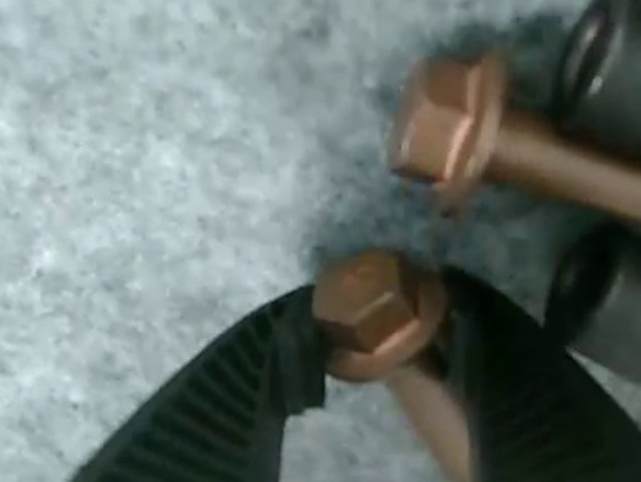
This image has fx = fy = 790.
(1) Which is nearest the camera out of the point at (428, 381) and the point at (575, 165)?
A: the point at (575, 165)
B: the point at (428, 381)
Solution: A
(2) Please tell me the depth of the point at (242, 144) as seen from the camera.
A: 29 cm
B: 11 cm
C: 18 cm
D: 7 cm
Solution: B
(3) the point at (14, 270) or the point at (570, 328) nearer to camera
A: the point at (14, 270)
B: the point at (570, 328)
Solution: B
(4) In this picture, how far from the camera is the bolt seen at (373, 309)?
A: 71 cm
B: 10 cm
C: 37 cm
D: 19 cm
Solution: B
(5) Tell me how far into the scene the point at (190, 39) sits, measured from the camera.
A: 6 cm
B: 30 cm
C: 10 cm
D: 17 cm
Solution: C
(6) Calculate the distance from the bolt seen at (373, 309) to the point at (14, 270).
A: 12 cm
B: 3 cm
C: 2 cm
D: 6 cm
Solution: D
(7) Estimate the distance from the camera to the point at (535, 468).
A: 9 cm
B: 15 cm
Solution: A
